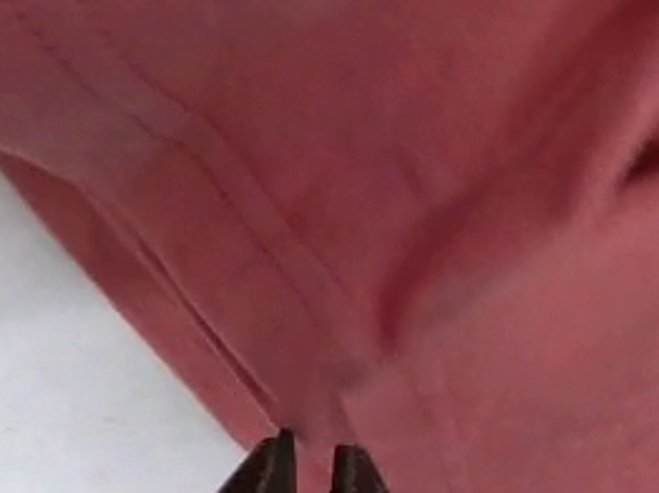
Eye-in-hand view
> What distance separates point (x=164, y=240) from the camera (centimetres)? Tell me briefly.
I'd say 15.5 cm.
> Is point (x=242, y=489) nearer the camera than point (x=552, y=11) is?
yes
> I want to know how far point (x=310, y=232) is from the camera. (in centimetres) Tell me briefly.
Roughly 16.2 cm.
